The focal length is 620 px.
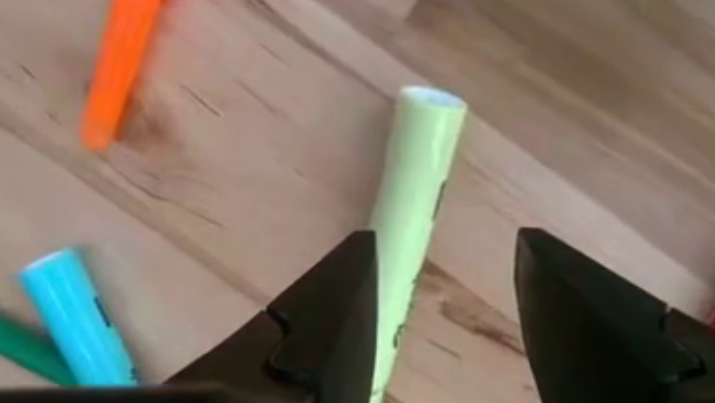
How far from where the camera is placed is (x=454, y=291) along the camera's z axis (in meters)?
0.19

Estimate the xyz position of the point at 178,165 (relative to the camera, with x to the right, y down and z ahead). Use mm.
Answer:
(-56, -12, 198)

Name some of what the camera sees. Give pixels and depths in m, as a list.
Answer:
- light green marker (408, 216): 0.171 m

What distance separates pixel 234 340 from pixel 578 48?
0.12 metres

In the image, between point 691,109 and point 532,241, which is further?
point 691,109

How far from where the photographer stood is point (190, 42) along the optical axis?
0.596 feet

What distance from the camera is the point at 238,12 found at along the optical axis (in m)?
0.17

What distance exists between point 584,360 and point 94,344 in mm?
185

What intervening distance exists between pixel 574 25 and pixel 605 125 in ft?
0.09

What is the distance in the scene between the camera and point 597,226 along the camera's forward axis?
0.17m

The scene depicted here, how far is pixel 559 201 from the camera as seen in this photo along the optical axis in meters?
0.17

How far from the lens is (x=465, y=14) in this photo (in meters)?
0.16

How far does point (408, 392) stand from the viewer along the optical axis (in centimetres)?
20.6

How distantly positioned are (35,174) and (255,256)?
0.08m

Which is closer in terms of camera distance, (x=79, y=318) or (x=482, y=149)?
(x=482, y=149)

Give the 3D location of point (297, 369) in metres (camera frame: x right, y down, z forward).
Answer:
(-0.006, 0.016, 0.063)

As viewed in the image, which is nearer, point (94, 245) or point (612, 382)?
point (612, 382)

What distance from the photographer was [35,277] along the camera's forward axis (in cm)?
20.8
